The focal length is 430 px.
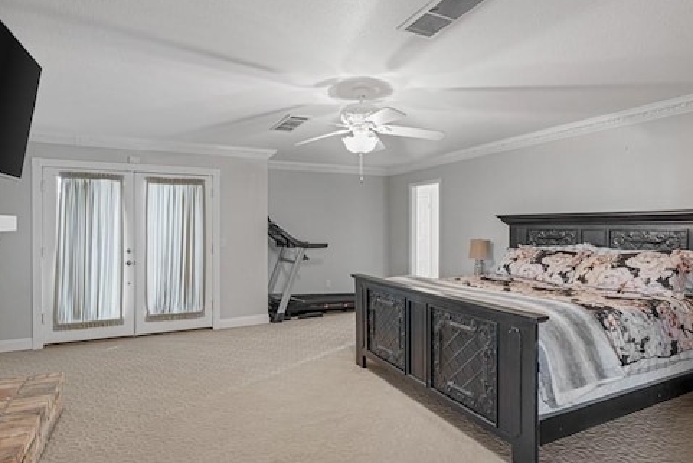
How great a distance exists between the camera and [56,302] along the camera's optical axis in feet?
15.9

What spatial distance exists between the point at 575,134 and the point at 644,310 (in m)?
2.36

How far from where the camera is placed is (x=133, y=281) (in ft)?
17.1

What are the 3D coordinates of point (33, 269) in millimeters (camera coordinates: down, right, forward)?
(415, -3454, 4700)

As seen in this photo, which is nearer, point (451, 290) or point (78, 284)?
point (451, 290)

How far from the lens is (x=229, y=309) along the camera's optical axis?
19.1ft

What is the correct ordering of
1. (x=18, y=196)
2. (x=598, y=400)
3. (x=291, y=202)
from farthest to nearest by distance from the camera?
(x=291, y=202) > (x=18, y=196) > (x=598, y=400)

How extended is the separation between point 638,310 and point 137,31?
349 centimetres

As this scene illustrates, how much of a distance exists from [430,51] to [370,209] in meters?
5.18

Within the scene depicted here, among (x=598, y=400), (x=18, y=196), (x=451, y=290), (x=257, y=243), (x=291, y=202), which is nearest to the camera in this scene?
(x=598, y=400)

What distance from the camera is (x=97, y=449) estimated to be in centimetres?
257

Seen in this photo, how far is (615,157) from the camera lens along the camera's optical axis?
429 cm

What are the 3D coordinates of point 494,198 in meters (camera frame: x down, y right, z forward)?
(-0.42, 1.90, 5.64)

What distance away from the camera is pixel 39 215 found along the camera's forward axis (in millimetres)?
4724

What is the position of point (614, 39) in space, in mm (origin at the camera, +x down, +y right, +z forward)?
(-1085, 1517, 2534)

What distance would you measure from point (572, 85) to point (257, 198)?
4015 mm

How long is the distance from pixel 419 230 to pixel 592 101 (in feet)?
12.5

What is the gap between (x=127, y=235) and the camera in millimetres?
5156

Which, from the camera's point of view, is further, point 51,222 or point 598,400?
point 51,222

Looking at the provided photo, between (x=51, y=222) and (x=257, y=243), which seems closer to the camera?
(x=51, y=222)

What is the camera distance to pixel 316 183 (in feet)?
24.0

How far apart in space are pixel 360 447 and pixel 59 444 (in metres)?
1.86

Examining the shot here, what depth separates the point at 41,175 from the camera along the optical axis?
4.74 meters
